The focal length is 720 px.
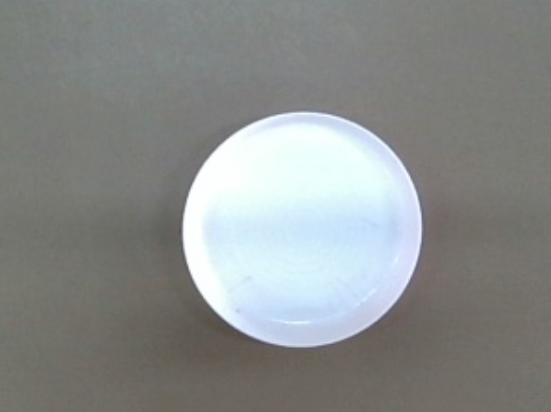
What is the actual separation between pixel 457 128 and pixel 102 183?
11.06 inches

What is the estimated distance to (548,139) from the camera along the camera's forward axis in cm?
56.8

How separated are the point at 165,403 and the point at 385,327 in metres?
0.19

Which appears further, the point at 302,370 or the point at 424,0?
the point at 302,370

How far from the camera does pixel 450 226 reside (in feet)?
1.89

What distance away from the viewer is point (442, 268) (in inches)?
22.82

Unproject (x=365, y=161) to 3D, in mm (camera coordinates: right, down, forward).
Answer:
(69, -34, 559)

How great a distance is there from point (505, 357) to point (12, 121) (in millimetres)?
440

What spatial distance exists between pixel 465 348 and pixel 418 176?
5.89 inches

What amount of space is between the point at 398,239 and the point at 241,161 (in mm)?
138

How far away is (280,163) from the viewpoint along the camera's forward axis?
0.56 m

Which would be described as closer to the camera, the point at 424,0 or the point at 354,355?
the point at 424,0

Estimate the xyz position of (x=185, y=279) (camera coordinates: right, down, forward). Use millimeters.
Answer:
(-72, 60, 573)

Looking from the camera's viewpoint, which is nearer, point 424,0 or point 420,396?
point 424,0

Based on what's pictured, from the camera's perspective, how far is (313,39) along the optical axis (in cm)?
54.9

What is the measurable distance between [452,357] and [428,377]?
0.03 meters

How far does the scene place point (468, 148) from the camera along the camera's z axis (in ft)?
1.86

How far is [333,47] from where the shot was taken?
550mm

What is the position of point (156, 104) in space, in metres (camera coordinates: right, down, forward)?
(-0.092, -0.078, 0.551)

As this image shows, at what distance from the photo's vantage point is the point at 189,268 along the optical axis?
0.56m

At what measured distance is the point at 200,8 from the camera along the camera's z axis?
54.2cm
